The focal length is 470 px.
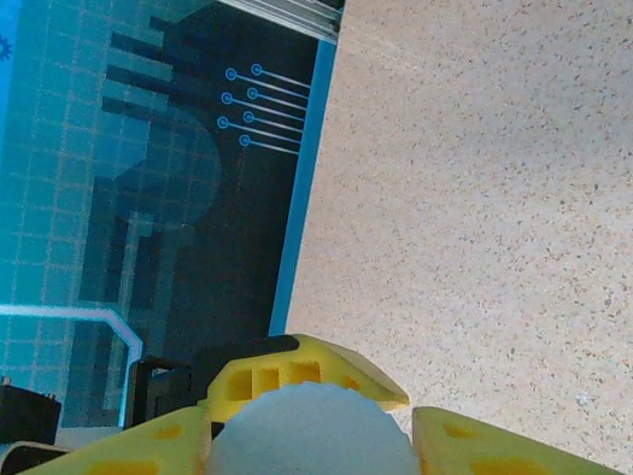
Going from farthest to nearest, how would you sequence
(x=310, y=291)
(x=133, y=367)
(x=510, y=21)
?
(x=310, y=291) > (x=510, y=21) > (x=133, y=367)

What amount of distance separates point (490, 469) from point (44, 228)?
67.2 cm

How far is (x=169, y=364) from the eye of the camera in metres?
0.18

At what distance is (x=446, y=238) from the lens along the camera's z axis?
1.529 feet

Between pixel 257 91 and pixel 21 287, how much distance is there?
439mm

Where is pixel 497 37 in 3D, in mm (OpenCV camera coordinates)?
(169, -186, 449)

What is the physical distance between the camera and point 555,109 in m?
0.39

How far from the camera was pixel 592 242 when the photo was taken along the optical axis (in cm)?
34.3

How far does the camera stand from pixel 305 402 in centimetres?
8.0

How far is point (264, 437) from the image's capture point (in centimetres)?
7.3

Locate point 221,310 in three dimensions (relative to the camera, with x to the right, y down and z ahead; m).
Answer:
(-0.153, 0.117, 0.751)

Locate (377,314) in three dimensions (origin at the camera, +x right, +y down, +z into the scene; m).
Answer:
(0.070, 0.088, 0.540)

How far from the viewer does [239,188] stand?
744 millimetres

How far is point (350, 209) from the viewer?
621 millimetres

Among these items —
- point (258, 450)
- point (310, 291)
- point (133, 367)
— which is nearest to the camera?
point (258, 450)

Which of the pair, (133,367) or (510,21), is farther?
(510,21)

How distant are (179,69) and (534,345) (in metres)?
0.58

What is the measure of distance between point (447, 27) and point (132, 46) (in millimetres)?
416

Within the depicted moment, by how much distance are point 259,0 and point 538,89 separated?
18.33 inches

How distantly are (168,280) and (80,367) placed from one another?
0.17 m

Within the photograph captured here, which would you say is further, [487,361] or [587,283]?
[487,361]

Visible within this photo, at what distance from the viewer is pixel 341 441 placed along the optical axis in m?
0.07

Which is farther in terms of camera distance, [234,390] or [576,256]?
[576,256]
